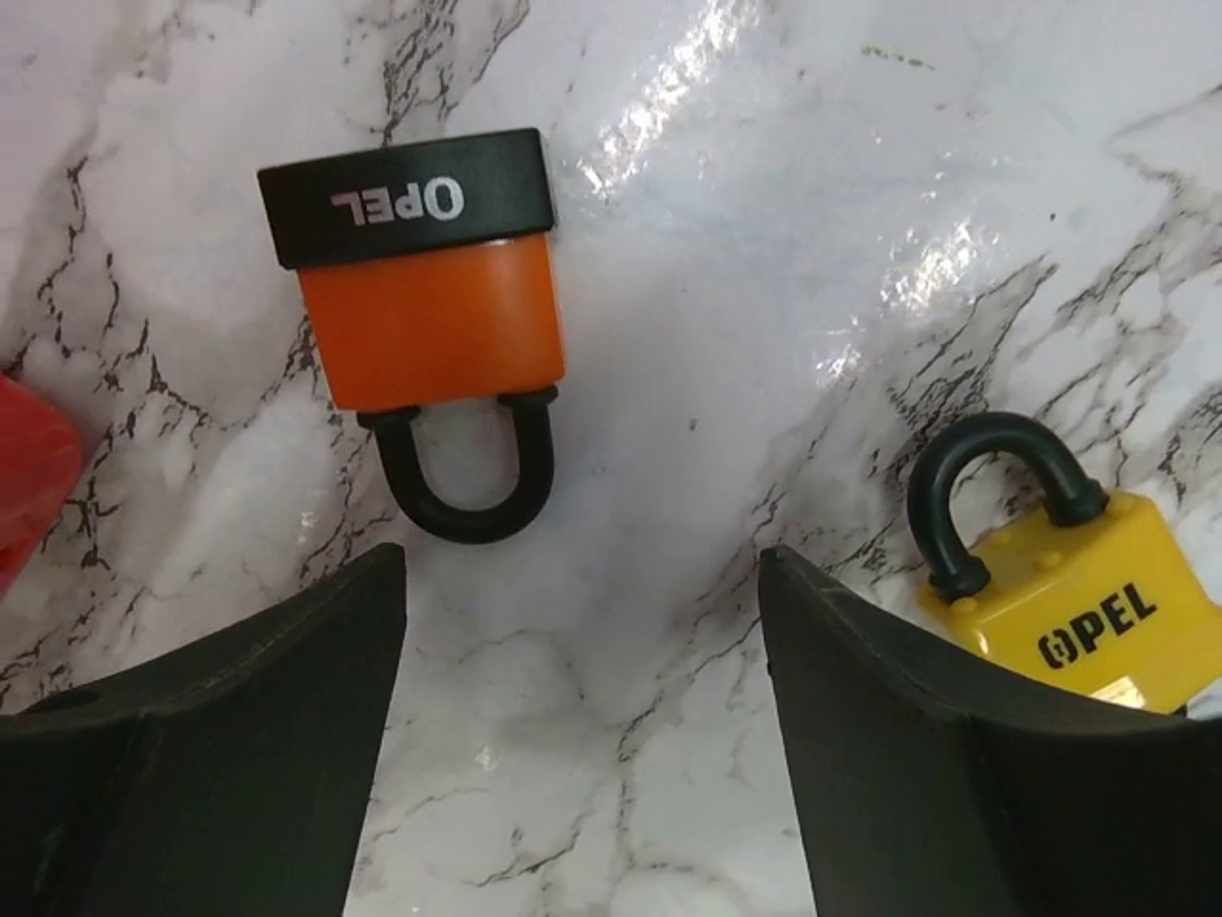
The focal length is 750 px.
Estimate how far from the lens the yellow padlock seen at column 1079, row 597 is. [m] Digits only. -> 0.132
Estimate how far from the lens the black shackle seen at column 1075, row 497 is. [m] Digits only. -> 0.139
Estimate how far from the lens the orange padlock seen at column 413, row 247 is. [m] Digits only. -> 0.117
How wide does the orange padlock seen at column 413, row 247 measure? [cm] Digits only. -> 4.1
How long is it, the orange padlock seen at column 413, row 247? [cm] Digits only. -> 7.2
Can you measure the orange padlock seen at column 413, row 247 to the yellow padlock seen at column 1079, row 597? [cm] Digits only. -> 12.9
